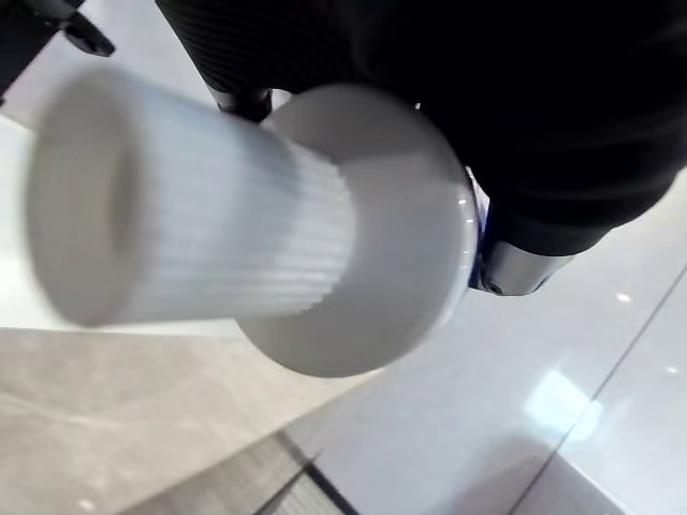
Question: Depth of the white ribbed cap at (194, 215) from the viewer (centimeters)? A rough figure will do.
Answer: Around 5 cm.

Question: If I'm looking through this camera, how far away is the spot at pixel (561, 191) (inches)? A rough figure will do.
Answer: Around 2 in.

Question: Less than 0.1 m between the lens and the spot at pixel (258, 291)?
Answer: yes

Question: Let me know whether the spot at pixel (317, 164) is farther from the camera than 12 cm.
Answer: no

